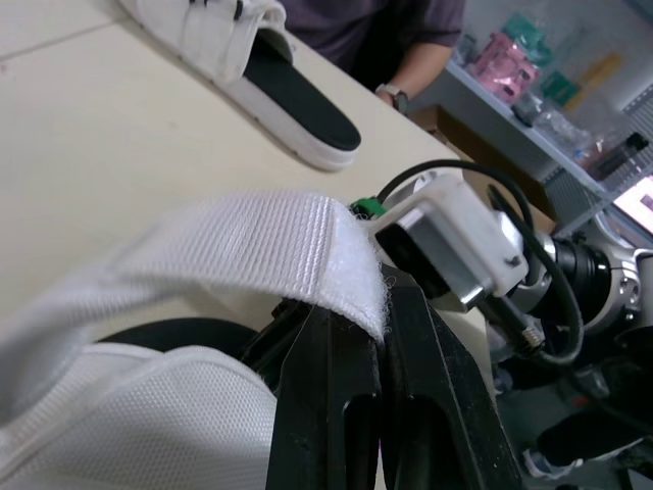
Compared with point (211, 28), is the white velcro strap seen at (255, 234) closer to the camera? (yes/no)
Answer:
Yes
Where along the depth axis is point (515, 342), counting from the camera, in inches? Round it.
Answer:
6in
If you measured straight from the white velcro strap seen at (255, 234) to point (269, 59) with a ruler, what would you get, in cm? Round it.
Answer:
36cm
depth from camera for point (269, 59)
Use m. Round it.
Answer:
0.37m
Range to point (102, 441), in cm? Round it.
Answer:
10cm
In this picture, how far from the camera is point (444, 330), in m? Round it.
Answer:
0.07m
